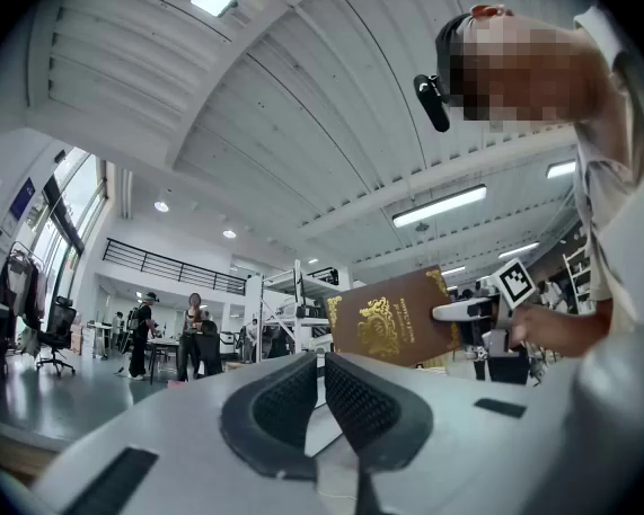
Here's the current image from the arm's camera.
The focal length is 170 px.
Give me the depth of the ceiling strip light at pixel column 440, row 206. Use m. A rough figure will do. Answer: roughly 1.78 metres
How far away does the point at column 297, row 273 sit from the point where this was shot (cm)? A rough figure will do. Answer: roughly 162 centimetres
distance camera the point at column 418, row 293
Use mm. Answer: roughly 279 millimetres
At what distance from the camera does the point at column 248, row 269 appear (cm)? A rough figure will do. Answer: roughly 838 centimetres
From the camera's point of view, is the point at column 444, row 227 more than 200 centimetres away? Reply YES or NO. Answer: YES
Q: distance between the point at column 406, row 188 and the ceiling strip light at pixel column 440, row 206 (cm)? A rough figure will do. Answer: roughly 47 centimetres
